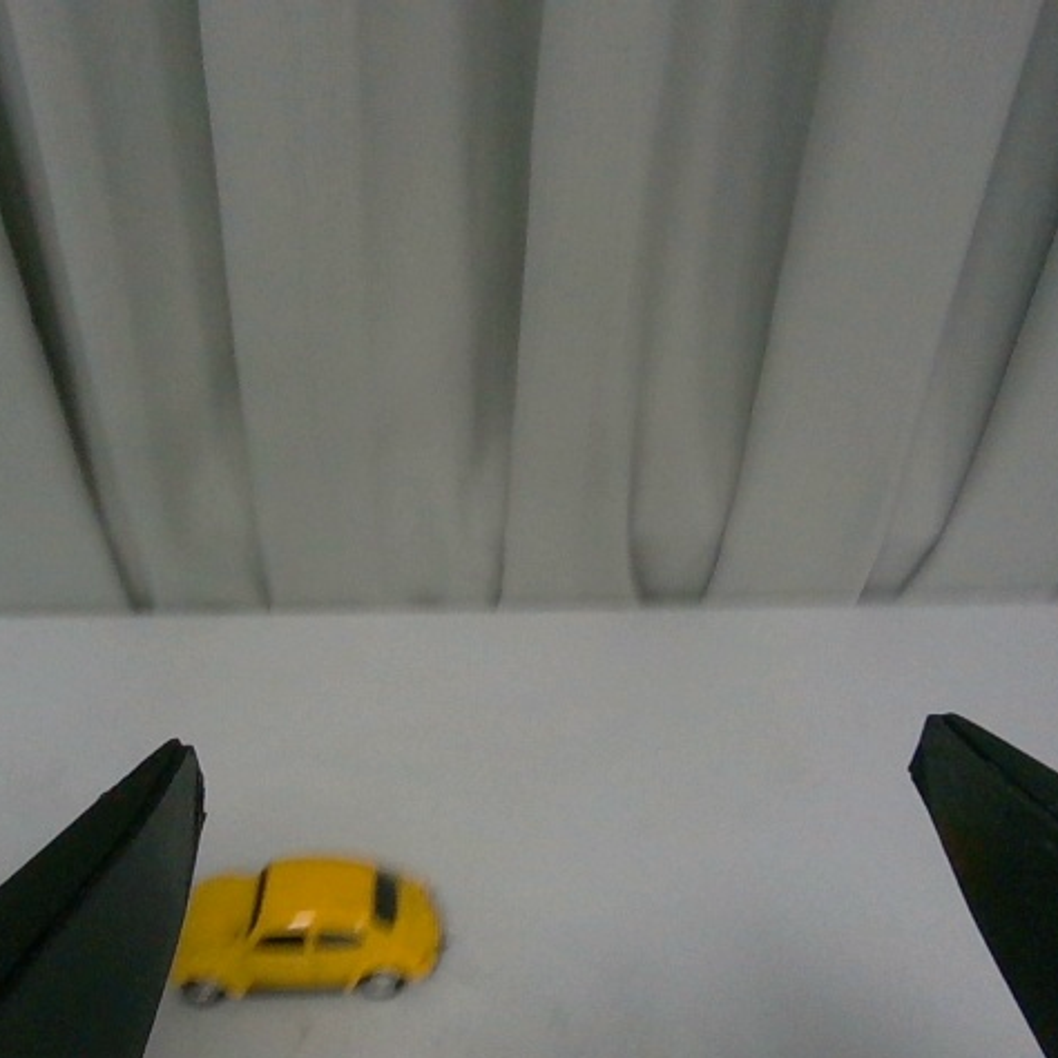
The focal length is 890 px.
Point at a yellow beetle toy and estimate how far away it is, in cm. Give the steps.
Position in the image: (311, 931)
Edges: (300, 857), (309, 989)
Size in pixels = sqrt((309 - 300)^2 + (989 - 857)^2) = 132 px
Physical size: about 4.9 cm
Distance = focal length * physical size / size in pixels = 890 * 4.9 / 132 = 33.0 cm
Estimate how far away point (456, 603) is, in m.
0.562
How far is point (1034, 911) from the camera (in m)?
0.080
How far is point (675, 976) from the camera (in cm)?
35.0
